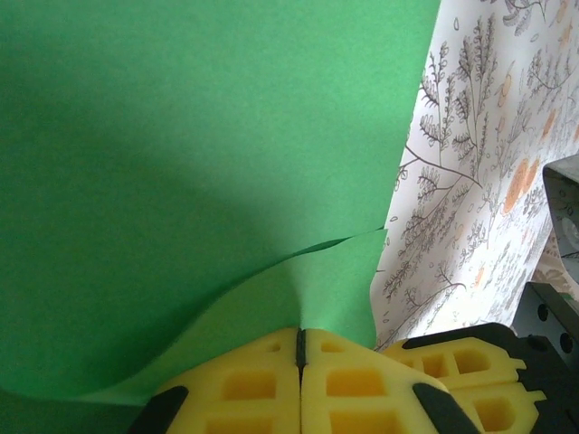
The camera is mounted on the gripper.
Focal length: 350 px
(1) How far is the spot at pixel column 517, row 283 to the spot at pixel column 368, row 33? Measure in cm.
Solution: around 45.8 cm
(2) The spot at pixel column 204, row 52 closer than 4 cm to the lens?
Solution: no
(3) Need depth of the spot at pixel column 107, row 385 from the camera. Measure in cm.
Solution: around 6.2 cm
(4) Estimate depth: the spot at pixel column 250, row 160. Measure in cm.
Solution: around 6.8 cm
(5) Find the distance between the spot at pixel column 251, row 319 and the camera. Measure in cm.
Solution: around 8.1 cm
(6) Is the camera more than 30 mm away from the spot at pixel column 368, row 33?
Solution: yes
